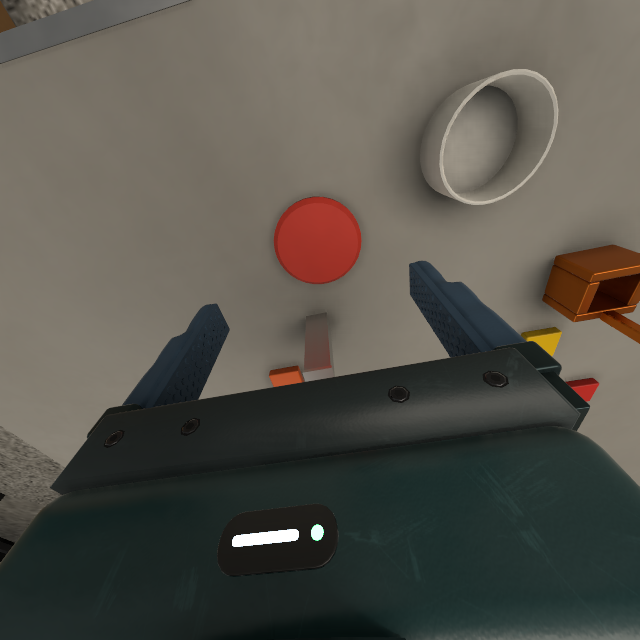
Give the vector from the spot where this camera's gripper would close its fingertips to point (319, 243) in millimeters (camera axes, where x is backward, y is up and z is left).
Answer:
(-93, 59, -4)

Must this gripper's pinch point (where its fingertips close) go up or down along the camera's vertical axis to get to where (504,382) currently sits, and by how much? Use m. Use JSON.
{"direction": "down", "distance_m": 0.026}

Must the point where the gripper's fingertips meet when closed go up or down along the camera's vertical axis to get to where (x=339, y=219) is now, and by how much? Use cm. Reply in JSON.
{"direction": "up", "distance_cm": 7.7}

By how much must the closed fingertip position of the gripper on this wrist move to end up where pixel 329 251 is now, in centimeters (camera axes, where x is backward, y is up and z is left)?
(-9.7, 5.3, -1.3)

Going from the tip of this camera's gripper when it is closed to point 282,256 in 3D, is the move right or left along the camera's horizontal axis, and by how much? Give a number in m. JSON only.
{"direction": "left", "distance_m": 0.032}

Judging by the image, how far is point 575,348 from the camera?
1.110ft

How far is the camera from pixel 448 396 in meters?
0.06

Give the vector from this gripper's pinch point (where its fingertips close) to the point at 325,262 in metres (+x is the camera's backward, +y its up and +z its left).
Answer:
(-0.104, 0.044, -0.009)

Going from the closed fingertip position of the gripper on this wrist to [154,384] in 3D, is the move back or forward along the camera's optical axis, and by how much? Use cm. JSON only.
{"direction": "back", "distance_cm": 5.2}

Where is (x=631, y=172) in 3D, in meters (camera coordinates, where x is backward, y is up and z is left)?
(-0.224, 0.127, -0.268)

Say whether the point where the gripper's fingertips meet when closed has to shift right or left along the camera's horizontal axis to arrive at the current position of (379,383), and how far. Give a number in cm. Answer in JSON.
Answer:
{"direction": "right", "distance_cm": 1.8}

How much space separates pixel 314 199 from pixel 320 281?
77mm

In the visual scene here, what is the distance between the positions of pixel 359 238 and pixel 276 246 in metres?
0.08

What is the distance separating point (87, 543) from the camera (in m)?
0.05

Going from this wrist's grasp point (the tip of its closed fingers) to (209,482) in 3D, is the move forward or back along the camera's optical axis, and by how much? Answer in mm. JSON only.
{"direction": "back", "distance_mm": 102}

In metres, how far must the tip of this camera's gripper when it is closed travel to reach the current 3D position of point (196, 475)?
0.11

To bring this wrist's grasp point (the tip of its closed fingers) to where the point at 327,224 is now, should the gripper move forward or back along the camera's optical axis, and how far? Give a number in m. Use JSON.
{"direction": "forward", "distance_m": 0.083}

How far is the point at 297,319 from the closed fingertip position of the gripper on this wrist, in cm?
15.3

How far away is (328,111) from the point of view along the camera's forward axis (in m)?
0.20
